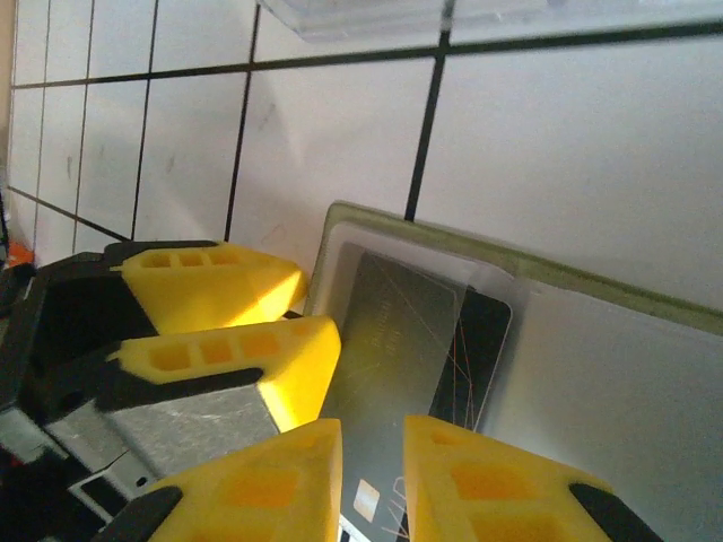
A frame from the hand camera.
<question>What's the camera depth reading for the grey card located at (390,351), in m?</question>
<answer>0.137</answer>
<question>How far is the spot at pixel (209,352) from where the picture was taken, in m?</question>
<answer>0.121</answer>
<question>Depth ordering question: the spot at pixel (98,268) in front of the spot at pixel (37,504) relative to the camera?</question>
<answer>nope</answer>
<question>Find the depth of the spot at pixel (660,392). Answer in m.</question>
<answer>0.099</answer>
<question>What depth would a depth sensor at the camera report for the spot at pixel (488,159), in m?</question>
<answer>0.128</answer>
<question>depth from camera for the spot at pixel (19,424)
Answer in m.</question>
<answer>0.101</answer>
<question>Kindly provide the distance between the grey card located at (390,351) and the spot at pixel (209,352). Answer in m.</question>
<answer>0.053</answer>
